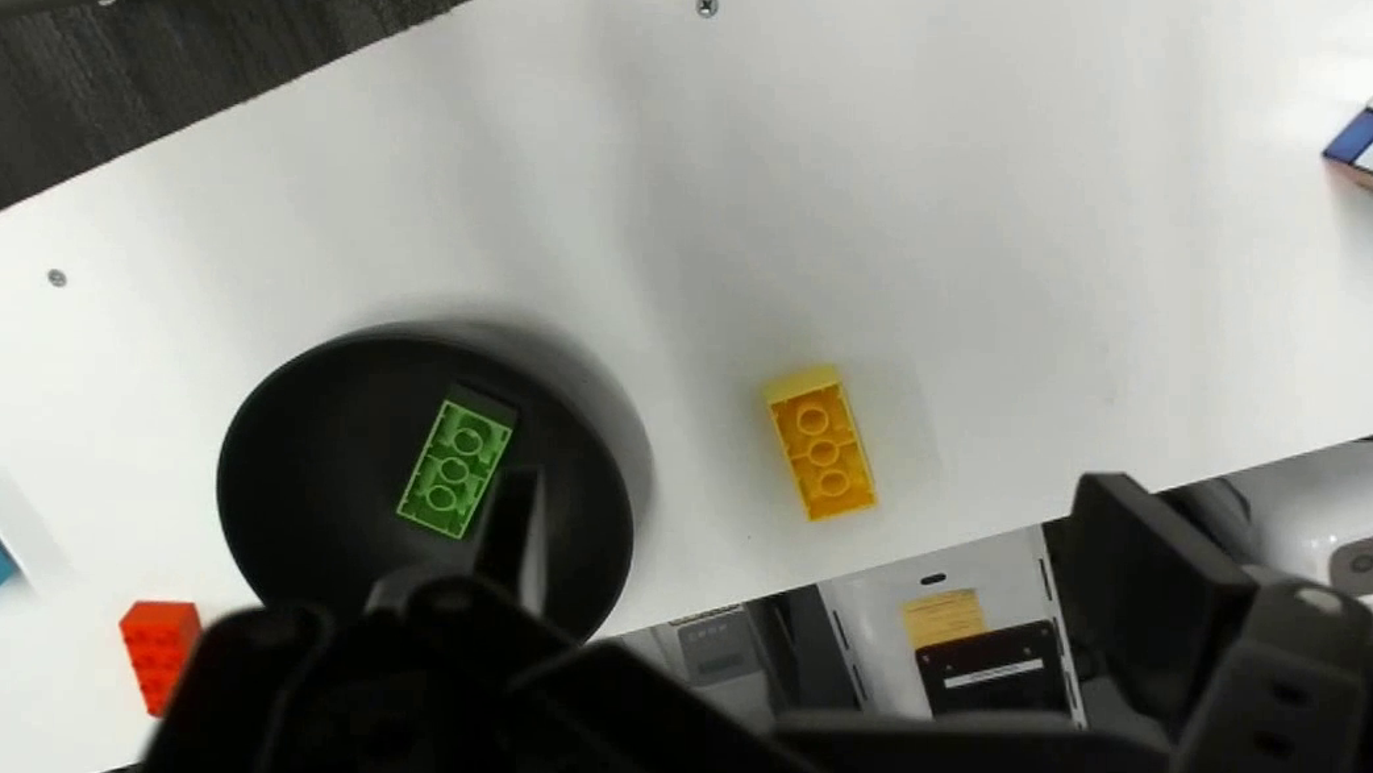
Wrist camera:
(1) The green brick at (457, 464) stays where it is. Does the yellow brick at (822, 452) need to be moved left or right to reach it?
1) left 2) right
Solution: 1
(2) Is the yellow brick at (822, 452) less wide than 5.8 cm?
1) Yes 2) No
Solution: 1
